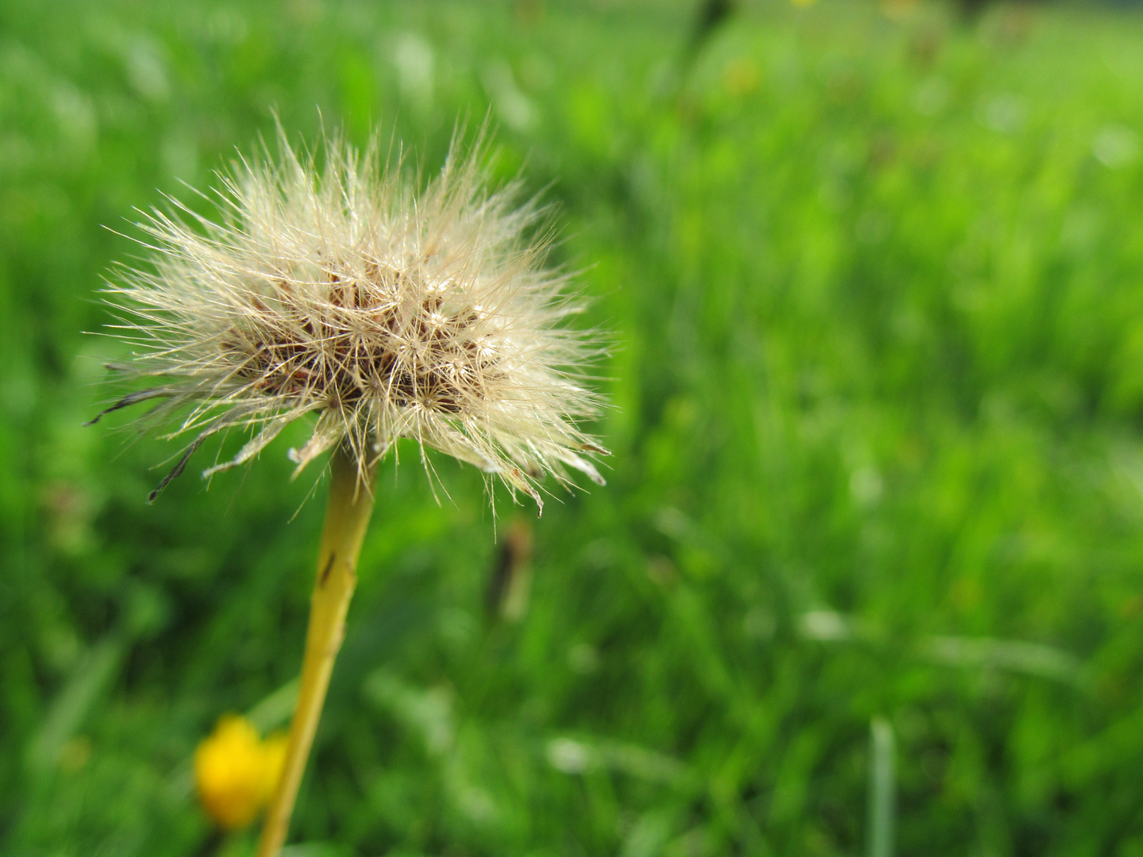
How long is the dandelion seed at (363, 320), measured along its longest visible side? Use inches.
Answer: Maybe 1.3 in.
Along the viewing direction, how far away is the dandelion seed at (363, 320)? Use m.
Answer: 0.074 m or so.
